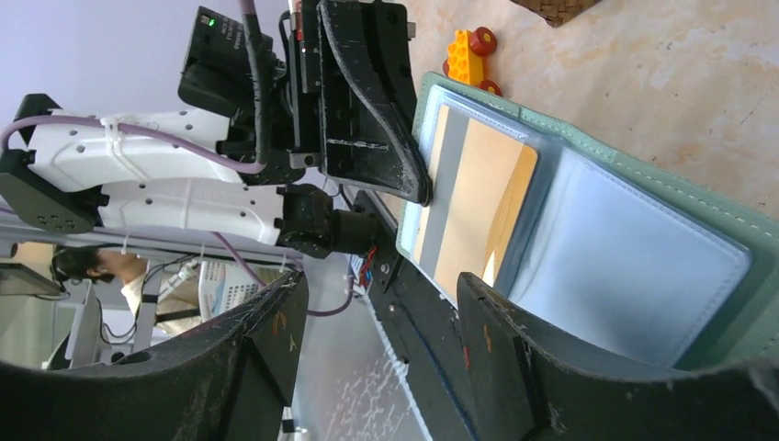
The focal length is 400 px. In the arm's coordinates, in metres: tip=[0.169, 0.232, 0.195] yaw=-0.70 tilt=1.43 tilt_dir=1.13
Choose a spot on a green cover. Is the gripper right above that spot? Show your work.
Green cover: pixel (739, 334)
Going straight down, the gripper lands at: (660, 318)
Error right in the picture ≈ 0.085 m
Error up in the picture ≈ -0.028 m
Picture right, in the arm's axes = (cos(yaw), sin(yaw)) = (cos(-0.70), sin(-0.70)) = (0.765, -0.644)
Picture up, in the arm's axes = (-sin(yaw), cos(yaw)) = (0.644, 0.765)
Move = error right * picture right + error up * picture up = 0.085 * (0.765, -0.644) + (-0.028) * (0.644, 0.765) = (0.047, -0.076) m
Goal = tip + move = (0.169, 0.232) + (0.047, -0.076) = (0.216, 0.156) m
Length of the move = sqrt(0.047^2 + (-0.076)^2) = 0.089 m
Lined up (within 0.02 m)? 0.089 >= 0.02, so no
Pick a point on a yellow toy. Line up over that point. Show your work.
Yellow toy: pixel (474, 45)
Going straight down, the gripper lands at: (660, 318)
Error right in the picture ≈ -0.090 m
Error up in the picture ≈ 0.286 m
Picture right, in the arm's axes = (cos(yaw), sin(yaw)) = (cos(-0.70), sin(-0.70)) = (0.765, -0.644)
Picture up, in the arm's axes = (-sin(yaw), cos(yaw)) = (0.644, 0.765)
Move = error right * picture right + error up * picture up = -0.090 * (0.765, -0.644) + 0.286 * (0.644, 0.765) = (0.115, 0.277) m
Goal = tip + move = (0.169, 0.232) + (0.115, 0.277) = (0.284, 0.509) m
Length of the move = sqrt(0.115^2 + 0.277^2) = 0.300 m
Lined up before moving (within 0.02 m)? 0.300 >= 0.02, so no
